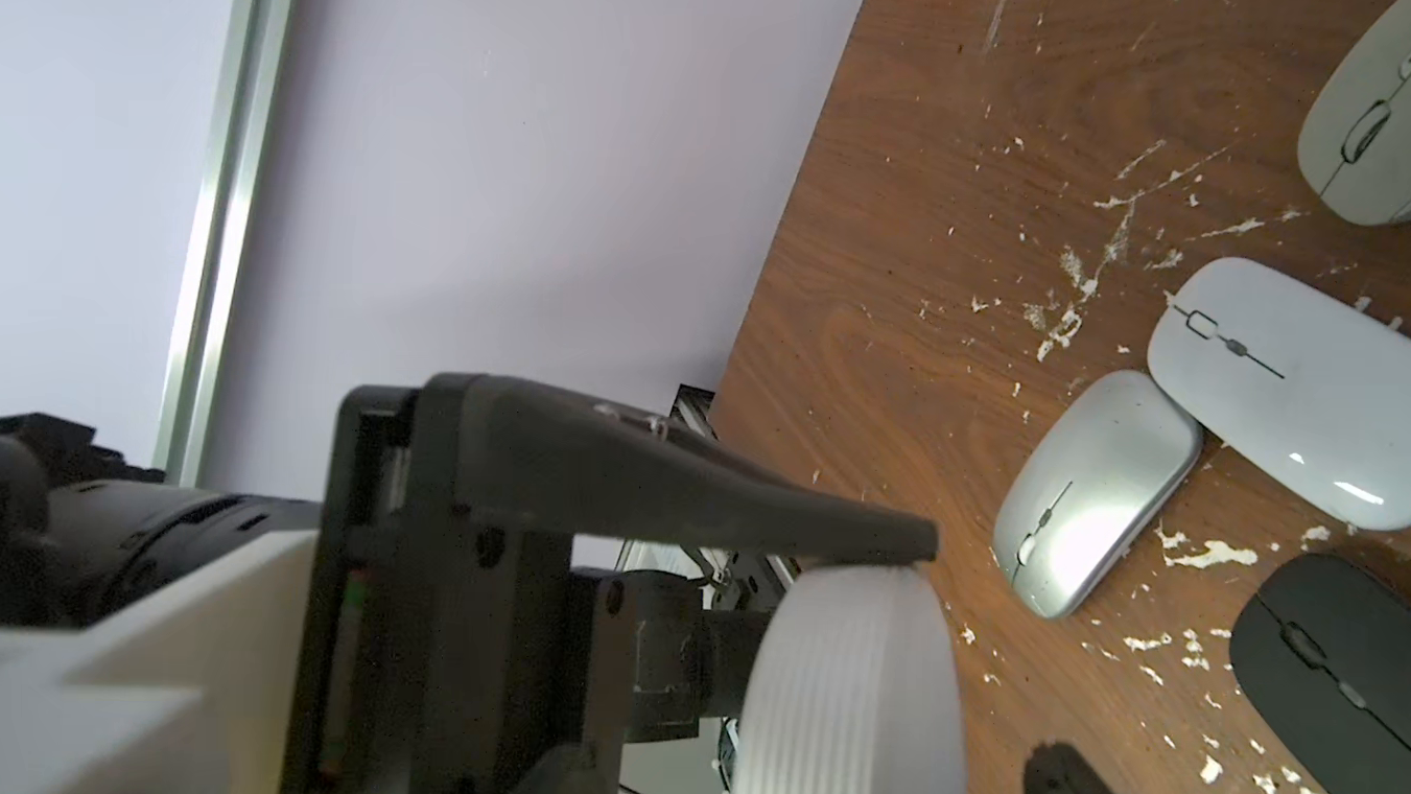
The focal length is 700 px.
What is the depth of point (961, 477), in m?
0.383
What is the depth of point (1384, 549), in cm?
22.9
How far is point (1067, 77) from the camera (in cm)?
37.4
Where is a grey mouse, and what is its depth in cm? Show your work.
Location: (1113, 458)
Endpoints: (1013, 585), (1165, 395)
Size in pixels = √((1165 − 1013)² + (585 − 395)²) = 243 px
Real size ≈ 10.1 cm
Distance from the camera = focal length × real size / size in pixels = 700 × 10.1 / 243 = 29.1 cm
